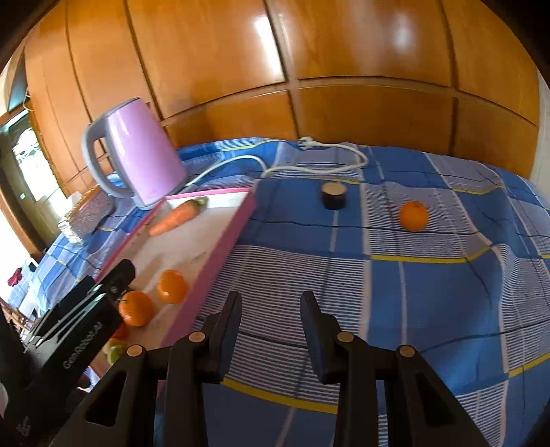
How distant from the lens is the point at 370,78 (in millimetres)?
310

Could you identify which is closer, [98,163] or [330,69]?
[98,163]

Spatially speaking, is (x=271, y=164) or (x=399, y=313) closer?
(x=399, y=313)

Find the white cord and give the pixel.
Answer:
(314, 171)

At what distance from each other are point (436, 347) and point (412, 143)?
0.45 m

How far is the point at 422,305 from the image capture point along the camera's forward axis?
0.505 feet

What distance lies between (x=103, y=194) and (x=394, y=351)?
70.7 cm

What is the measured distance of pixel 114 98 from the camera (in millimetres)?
445

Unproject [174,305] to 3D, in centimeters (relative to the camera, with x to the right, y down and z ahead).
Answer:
(-10.6, 7.2, 20.9)

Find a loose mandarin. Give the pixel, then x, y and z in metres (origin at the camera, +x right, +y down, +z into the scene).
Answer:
[413, 216], at (0.169, -0.028, 0.207)

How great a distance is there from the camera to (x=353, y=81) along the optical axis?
32.8 centimetres

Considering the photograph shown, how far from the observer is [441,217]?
22.4 cm

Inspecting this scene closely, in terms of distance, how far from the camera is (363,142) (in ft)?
1.38

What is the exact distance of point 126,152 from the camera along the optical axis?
0.32 meters

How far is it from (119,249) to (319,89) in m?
0.49

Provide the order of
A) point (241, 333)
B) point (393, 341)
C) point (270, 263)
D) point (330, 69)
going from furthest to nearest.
point (330, 69) → point (270, 263) → point (241, 333) → point (393, 341)

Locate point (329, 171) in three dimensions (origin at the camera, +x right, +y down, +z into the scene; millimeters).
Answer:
(92, -106, 306)

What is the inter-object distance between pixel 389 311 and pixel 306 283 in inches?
3.44

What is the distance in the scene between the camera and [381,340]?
14.4cm
